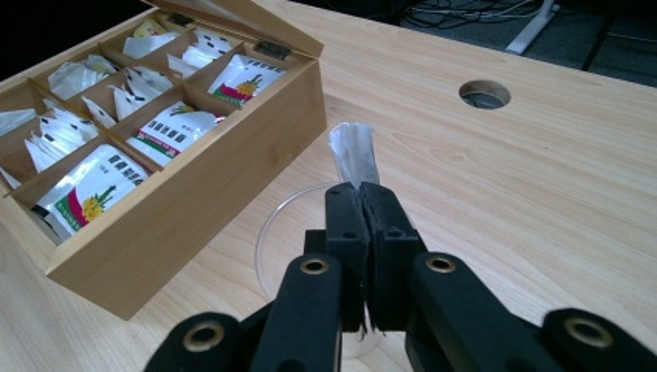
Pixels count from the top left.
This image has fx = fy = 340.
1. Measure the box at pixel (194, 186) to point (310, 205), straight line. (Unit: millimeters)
roughly 91 millimeters
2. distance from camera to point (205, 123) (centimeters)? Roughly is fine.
roughly 25 centimeters
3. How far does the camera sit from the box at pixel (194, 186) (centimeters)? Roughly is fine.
roughly 23 centimeters
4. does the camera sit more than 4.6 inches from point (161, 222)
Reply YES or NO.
YES
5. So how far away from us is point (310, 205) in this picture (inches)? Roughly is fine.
roughly 11 inches
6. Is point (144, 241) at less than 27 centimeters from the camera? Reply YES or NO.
YES
